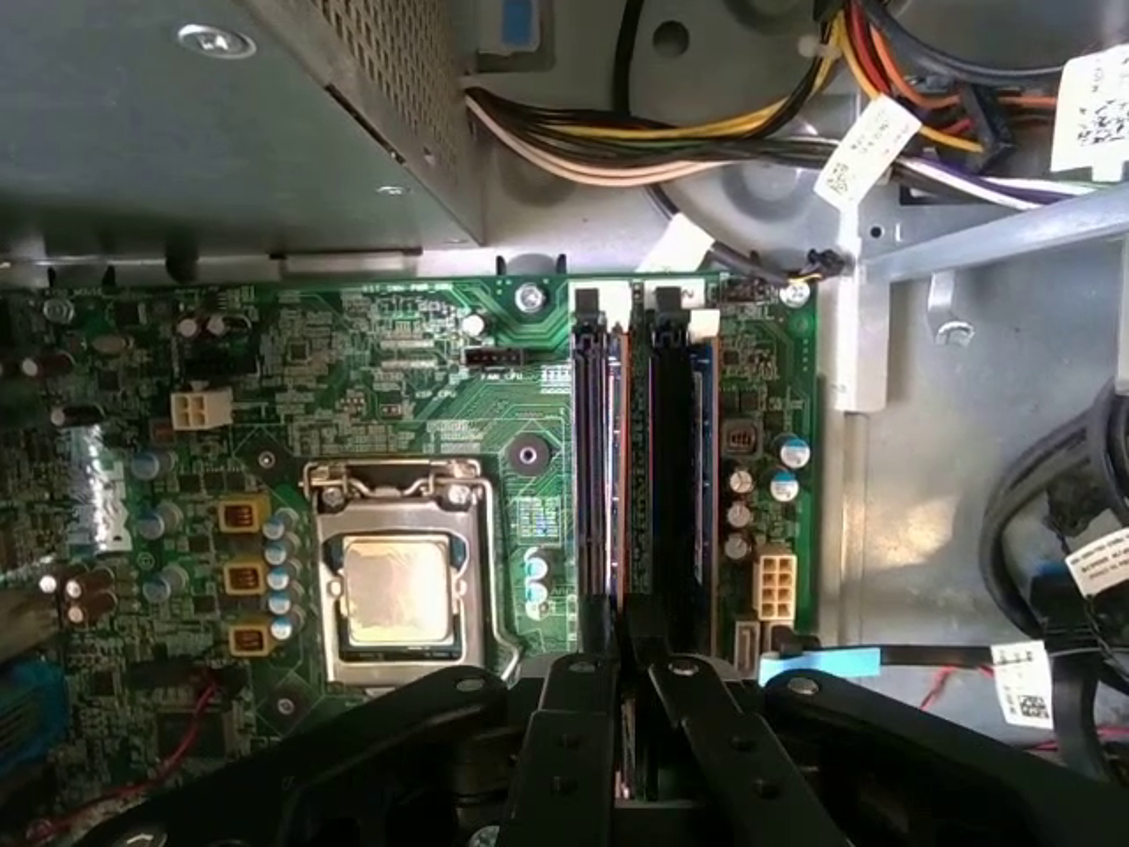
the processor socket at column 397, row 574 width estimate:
0.03 m.
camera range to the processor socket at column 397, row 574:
0.20 m.
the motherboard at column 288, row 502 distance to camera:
0.20 m.
